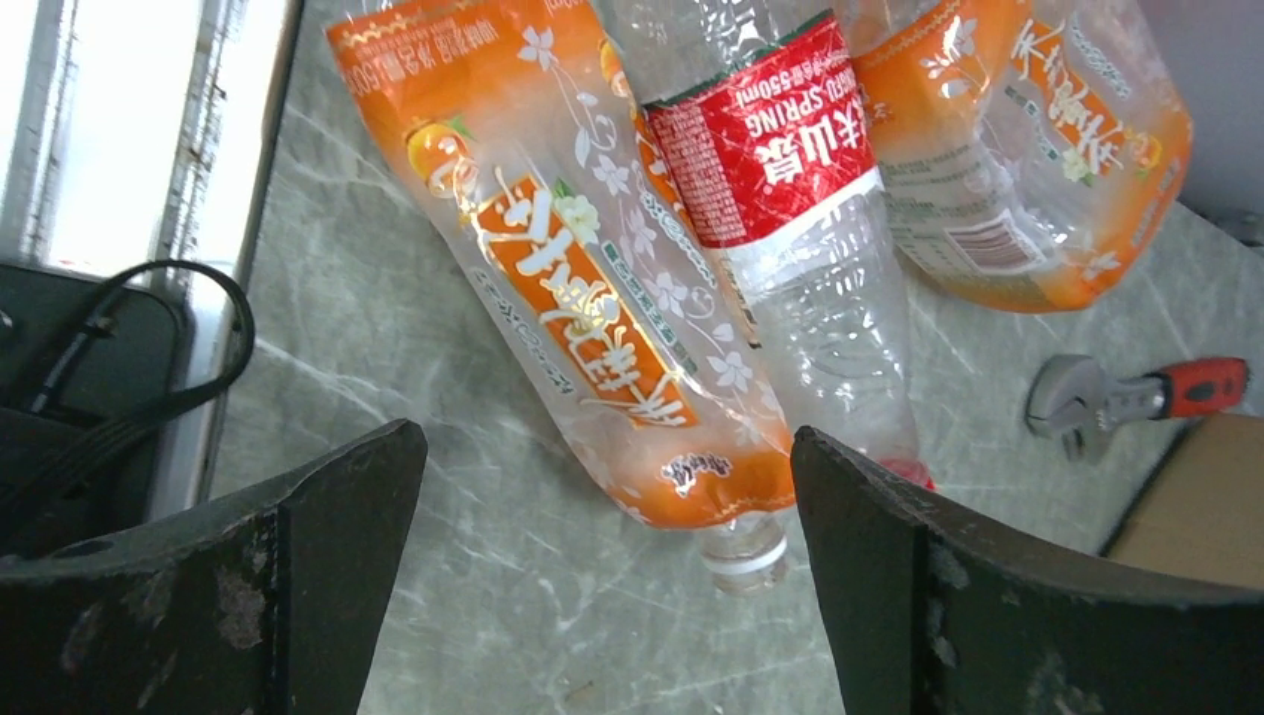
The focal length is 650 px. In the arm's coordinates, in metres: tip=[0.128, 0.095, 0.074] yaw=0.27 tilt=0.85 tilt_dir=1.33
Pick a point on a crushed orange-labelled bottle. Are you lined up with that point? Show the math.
Crushed orange-labelled bottle: at (485, 81)
Spot straight below the gripper: (540, 400)
Gap right in the picture ≈ -0.018 m
Gap up in the picture ≈ 0.081 m
Picture right, in the arm's axes = (cos(yaw), sin(yaw)) = (cos(0.27), sin(0.27)) = (0.964, 0.267)
Picture up, in the arm's axes = (-sin(yaw), cos(yaw)) = (-0.267, 0.964)
Move = gap right · picture right + gap up · picture up = -0.018 · (0.964, 0.267) + 0.081 · (-0.267, 0.964) = (-0.039, 0.073) m
New position = tip + move = (0.128, 0.095) + (-0.039, 0.073) = (0.089, 0.168) m
Distance to move = √((-0.039)² + 0.073²) = 0.083 m
Lined up (within 0.02 m)? 0.083 ≥ 0.02, so no
